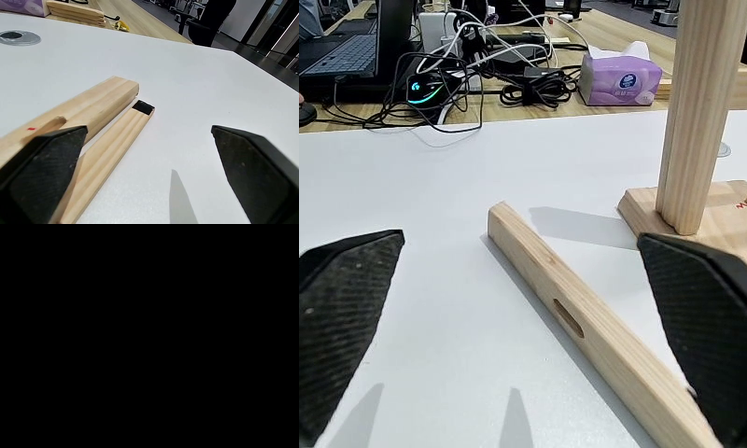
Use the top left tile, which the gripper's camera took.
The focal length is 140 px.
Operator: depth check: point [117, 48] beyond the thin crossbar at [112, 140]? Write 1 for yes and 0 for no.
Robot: 1
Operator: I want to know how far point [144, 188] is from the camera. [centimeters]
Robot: I'd say 11.6 centimeters.
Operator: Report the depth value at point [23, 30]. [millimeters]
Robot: 242 millimeters from the camera.
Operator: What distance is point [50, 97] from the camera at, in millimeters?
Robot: Somewhere near 157 millimeters.
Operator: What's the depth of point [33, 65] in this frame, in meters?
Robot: 0.186 meters from the camera.
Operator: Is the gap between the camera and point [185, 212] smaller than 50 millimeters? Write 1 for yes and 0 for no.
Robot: 0
